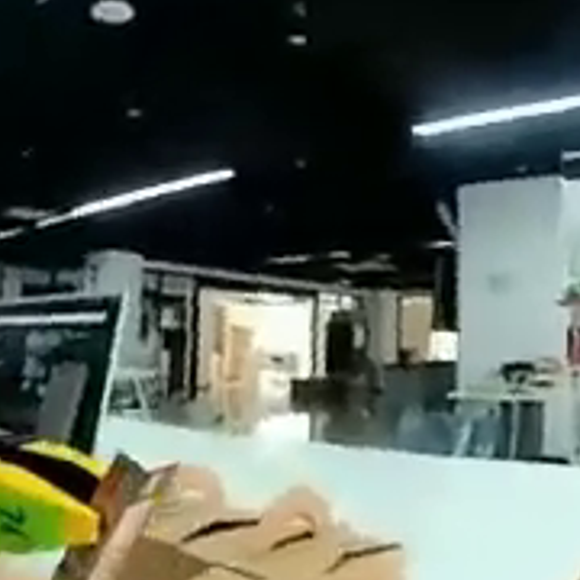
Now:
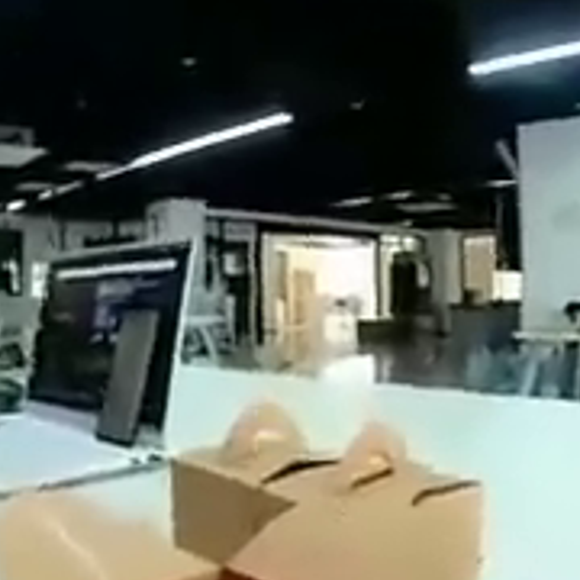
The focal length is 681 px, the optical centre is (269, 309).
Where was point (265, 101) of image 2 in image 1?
[209, 155]
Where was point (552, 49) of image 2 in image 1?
[496, 113]
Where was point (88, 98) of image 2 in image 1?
[33, 144]
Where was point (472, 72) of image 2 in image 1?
[415, 133]
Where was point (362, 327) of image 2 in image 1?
[296, 384]
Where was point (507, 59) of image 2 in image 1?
[451, 121]
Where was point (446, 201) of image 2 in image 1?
[385, 261]
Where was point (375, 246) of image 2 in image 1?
[313, 304]
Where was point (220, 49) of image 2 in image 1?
[166, 102]
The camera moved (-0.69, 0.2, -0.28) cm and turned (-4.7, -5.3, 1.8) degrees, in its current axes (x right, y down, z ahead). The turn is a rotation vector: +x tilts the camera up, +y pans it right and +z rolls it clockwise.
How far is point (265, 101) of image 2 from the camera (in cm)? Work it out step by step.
Match in image 1: (209, 155)
Lens distortion: too large to triangulate
Depth ~ 501.7 cm
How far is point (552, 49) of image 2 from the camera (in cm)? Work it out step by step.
Match in image 1: (496, 113)
Lens distortion: too large to triangulate
Depth ~ 368.8 cm
